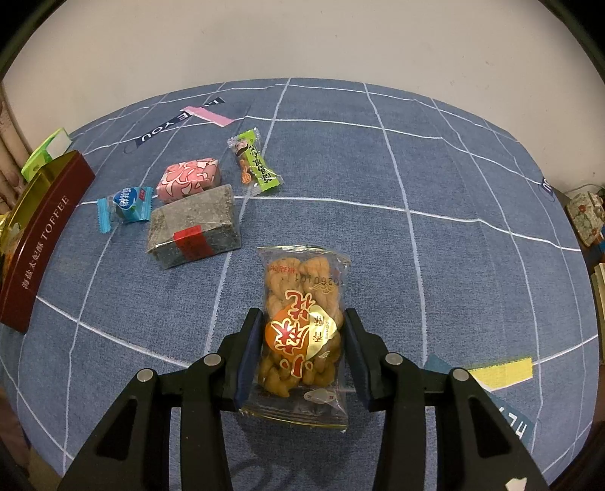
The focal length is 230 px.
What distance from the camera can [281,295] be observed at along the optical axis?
4.47 inches

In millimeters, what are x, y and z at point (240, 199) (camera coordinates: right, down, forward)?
(-47, -44, 170)

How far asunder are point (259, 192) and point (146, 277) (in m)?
0.105

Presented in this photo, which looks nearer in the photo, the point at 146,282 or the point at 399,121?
the point at 146,282

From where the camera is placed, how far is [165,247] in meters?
0.123

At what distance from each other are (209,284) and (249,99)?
10.67 inches

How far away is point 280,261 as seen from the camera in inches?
5.01

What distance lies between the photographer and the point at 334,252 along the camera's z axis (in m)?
0.147

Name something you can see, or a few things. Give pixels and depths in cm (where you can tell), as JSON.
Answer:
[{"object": "blue candy", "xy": [127, 208], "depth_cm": 14.7}, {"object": "grey block packet", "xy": [192, 226], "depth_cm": 12.6}, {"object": "pink packet", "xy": [188, 179], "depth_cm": 15.0}, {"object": "green candy", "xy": [255, 162], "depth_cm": 17.2}, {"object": "tin", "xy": [41, 241]}]

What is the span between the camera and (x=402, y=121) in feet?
0.782

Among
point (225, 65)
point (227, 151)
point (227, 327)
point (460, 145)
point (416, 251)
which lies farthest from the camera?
point (225, 65)

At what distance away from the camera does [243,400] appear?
0.224ft

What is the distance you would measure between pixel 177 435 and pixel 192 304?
84mm

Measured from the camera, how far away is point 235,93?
0.924 ft

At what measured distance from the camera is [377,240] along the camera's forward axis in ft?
0.498

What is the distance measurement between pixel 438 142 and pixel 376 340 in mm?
253

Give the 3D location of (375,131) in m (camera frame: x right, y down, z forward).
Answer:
(0.082, -0.139, 0.222)

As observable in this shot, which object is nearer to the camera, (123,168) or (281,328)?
(281,328)
